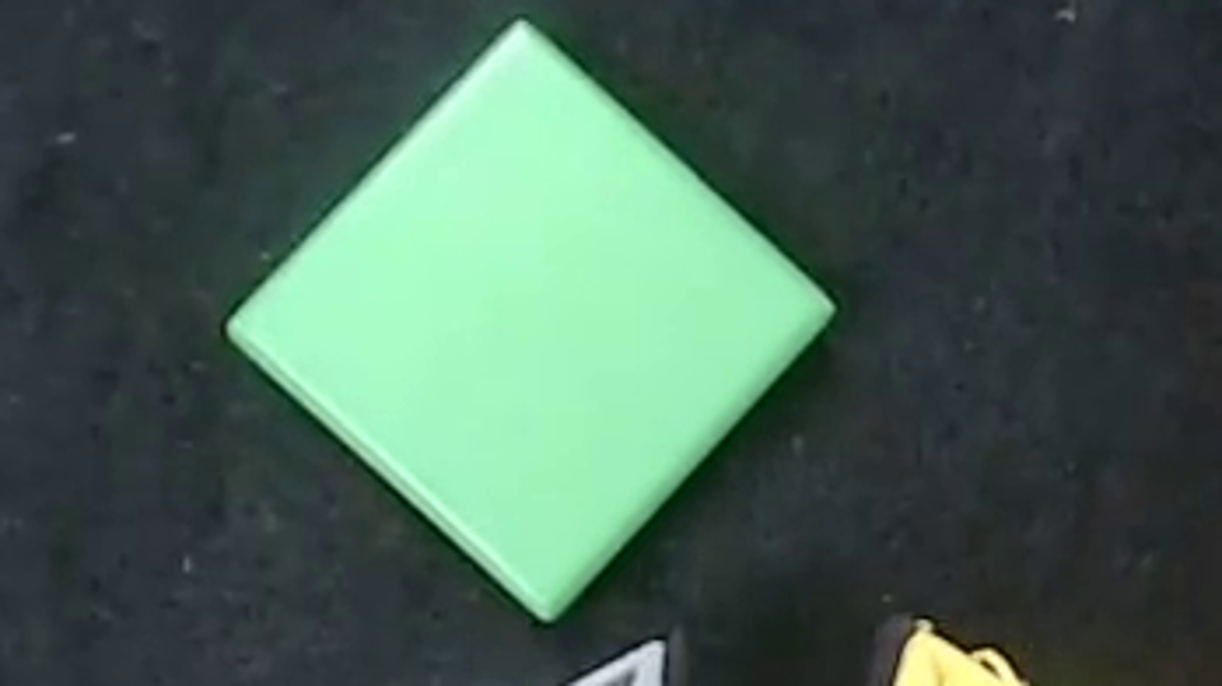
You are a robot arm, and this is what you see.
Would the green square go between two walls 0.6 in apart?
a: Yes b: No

b

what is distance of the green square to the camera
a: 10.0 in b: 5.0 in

b

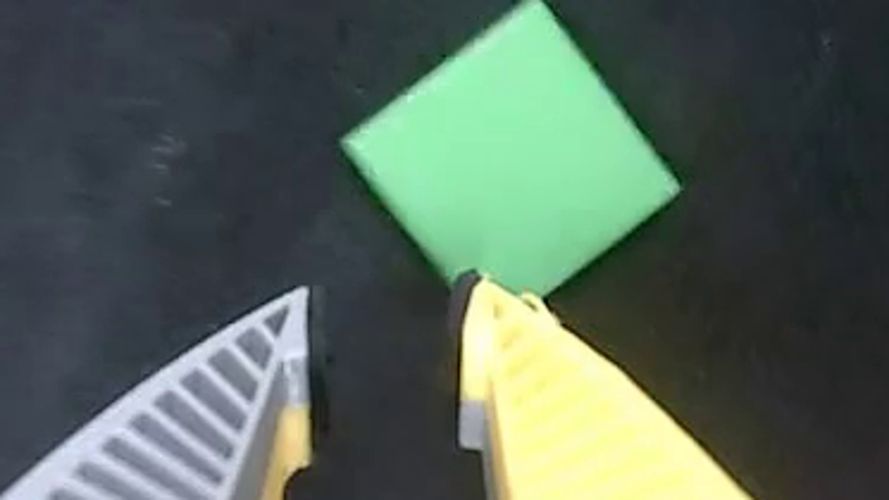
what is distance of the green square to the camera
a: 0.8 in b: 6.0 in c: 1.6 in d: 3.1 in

b

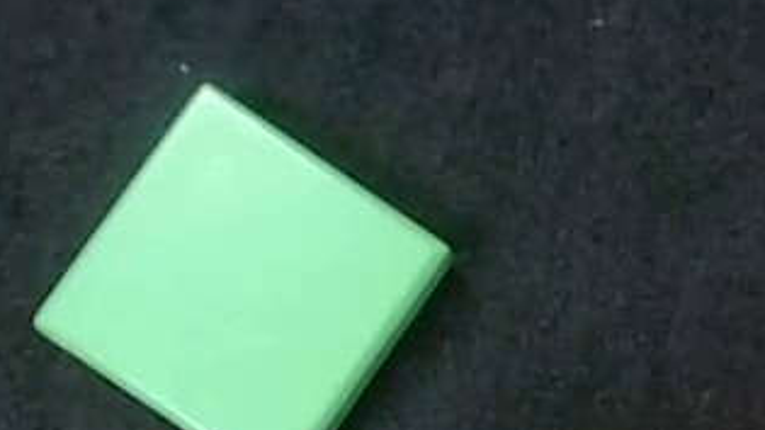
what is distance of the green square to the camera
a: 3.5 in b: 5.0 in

b

